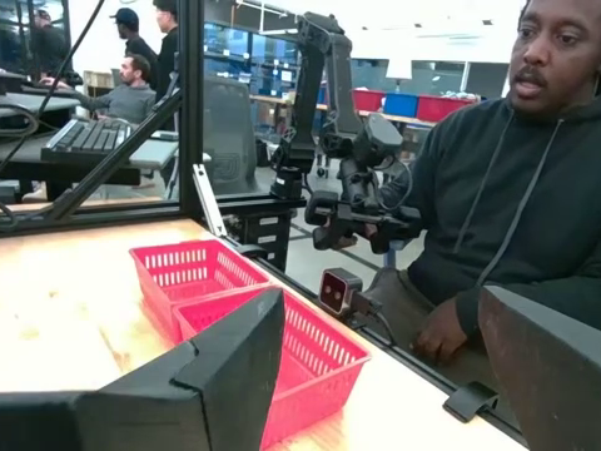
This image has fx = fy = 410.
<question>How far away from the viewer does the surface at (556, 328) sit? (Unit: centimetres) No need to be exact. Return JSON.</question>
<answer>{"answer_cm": 7}</answer>
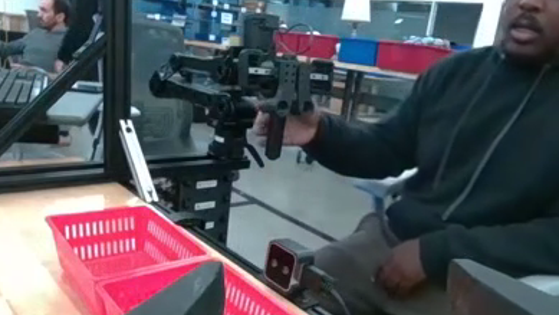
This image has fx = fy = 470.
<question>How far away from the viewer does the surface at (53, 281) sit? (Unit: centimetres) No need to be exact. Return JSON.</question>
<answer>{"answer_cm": 47}</answer>
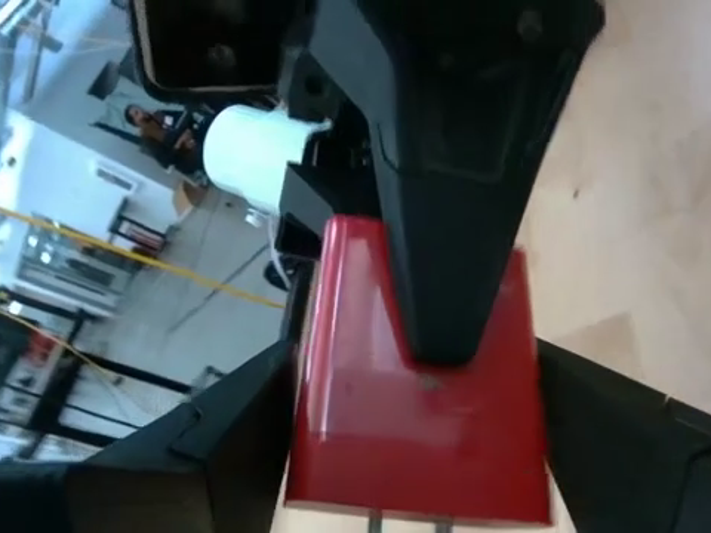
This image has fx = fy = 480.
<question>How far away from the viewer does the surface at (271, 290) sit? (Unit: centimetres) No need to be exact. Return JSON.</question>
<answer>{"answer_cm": 314}</answer>
